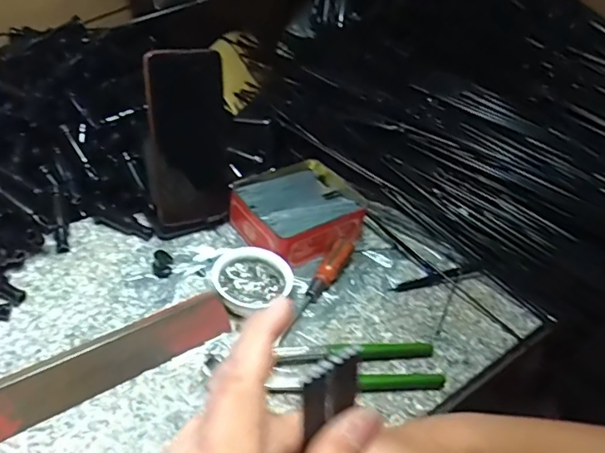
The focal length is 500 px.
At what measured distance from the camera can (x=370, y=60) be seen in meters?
0.684

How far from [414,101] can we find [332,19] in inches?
9.25

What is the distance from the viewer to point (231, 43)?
71.0 centimetres

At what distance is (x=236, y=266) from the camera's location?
490 millimetres

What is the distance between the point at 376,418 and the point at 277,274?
1.024ft

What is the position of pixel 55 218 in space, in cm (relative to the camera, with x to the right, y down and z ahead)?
(-24.4, -0.8, 47.9)

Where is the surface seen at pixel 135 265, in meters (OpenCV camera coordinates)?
(-0.165, 0.039, 0.485)

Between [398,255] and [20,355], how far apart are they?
1.240ft

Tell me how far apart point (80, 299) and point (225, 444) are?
35.6cm

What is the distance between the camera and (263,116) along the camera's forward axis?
614 mm

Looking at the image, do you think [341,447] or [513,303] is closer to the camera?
[341,447]

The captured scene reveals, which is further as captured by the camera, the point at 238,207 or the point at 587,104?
the point at 587,104

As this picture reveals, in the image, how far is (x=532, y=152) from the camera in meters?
0.570

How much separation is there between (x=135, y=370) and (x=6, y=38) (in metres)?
0.459

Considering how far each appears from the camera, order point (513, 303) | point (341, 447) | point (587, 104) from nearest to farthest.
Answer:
point (341, 447) → point (513, 303) → point (587, 104)

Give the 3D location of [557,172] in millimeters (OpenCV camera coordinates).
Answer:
(264, -57, 547)

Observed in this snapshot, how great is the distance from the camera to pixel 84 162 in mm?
510

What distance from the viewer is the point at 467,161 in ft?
1.862

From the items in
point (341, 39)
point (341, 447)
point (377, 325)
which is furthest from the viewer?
point (341, 39)

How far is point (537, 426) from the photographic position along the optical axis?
1.143 feet

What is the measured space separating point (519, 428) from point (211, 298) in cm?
25.2

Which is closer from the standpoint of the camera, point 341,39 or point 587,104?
point 587,104

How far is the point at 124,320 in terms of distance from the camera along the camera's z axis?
43.4 cm
